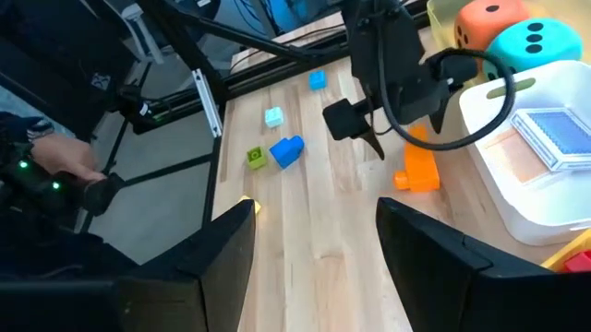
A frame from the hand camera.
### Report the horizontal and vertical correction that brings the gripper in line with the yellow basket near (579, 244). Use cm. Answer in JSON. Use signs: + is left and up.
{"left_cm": -25.7, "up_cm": -11.3}

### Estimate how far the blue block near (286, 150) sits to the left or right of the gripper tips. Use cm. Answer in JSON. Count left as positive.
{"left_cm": 2.4}

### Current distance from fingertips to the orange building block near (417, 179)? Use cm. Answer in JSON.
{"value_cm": 32.9}

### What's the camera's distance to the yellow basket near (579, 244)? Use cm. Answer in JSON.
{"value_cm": 28.0}

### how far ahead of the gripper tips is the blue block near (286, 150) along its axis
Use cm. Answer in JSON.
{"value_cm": 40.2}

